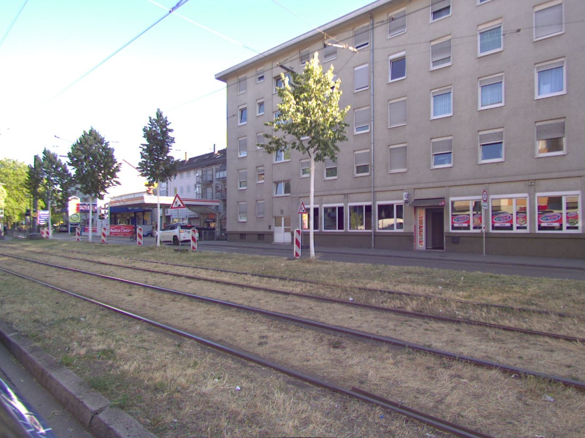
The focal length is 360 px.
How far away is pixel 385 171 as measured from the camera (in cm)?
2206

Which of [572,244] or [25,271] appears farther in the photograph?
[572,244]

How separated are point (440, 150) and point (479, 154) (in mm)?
2061

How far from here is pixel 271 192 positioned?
28.8m

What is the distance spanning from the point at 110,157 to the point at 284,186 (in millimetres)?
12998

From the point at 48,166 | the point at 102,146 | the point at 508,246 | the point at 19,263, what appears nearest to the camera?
the point at 19,263

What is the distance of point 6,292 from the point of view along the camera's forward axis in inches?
297

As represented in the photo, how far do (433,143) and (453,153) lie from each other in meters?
4.08

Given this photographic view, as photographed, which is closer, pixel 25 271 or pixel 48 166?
pixel 25 271

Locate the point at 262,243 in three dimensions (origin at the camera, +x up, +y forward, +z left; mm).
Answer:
(-1904, 29457, 2385)

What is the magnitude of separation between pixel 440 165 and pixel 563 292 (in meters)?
18.5

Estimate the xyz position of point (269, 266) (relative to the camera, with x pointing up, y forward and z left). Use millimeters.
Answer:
(-1558, 12280, 768)

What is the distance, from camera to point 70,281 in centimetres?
982

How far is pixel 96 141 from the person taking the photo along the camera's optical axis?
27.0 meters

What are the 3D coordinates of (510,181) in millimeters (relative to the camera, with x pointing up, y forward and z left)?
(1783, 17573, -10729)

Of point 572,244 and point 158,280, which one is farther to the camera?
point 572,244

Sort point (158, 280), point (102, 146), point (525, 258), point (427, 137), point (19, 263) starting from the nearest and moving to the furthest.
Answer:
point (158, 280) → point (19, 263) → point (525, 258) → point (427, 137) → point (102, 146)

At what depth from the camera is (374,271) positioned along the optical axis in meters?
10.4

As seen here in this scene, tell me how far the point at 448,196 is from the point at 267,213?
14149 mm

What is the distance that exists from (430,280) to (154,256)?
42.2 ft

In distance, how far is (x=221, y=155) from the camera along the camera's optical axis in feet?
205

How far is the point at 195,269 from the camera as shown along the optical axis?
1223cm

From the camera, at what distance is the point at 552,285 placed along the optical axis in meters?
7.52
